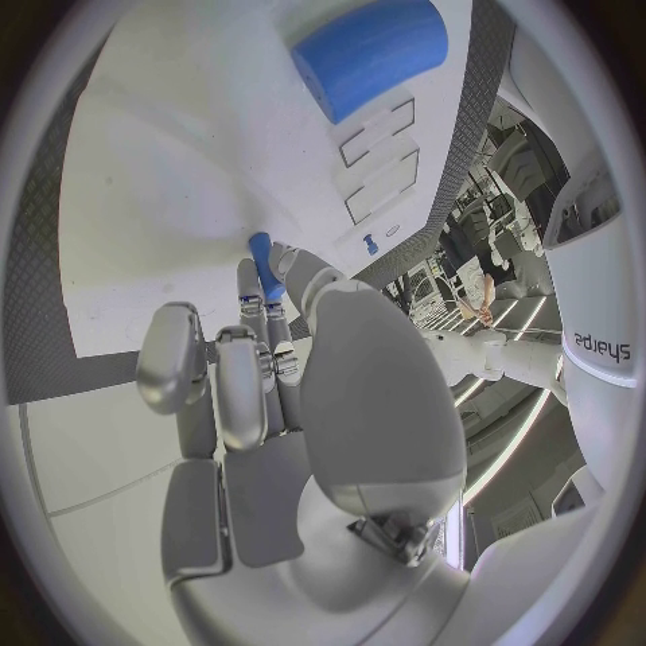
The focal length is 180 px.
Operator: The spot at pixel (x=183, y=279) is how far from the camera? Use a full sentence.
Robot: Seen from the camera, the spot at pixel (x=183, y=279) lies at a depth of 12.5 centimeters.
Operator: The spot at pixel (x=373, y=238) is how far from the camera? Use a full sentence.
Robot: From the lens, the spot at pixel (x=373, y=238) is about 23.5 centimeters away.
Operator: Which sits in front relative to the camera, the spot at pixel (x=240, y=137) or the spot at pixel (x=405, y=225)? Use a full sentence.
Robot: Measured from the camera, the closer of the spot at pixel (x=240, y=137) and the spot at pixel (x=405, y=225) is the spot at pixel (x=240, y=137).
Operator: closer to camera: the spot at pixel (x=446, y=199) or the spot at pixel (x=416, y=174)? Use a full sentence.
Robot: In this photo, of the spot at pixel (x=446, y=199) and the spot at pixel (x=416, y=174), the one closer to the camera is the spot at pixel (x=416, y=174).
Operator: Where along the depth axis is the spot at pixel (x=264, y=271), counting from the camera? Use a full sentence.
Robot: From the viewpoint of this photo, the spot at pixel (x=264, y=271) is 12.9 centimeters away.
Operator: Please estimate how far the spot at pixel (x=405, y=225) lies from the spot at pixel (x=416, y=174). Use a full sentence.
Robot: Measured in 3D, the distance from the spot at pixel (x=405, y=225) to the spot at pixel (x=416, y=174) is 10.6 centimeters.
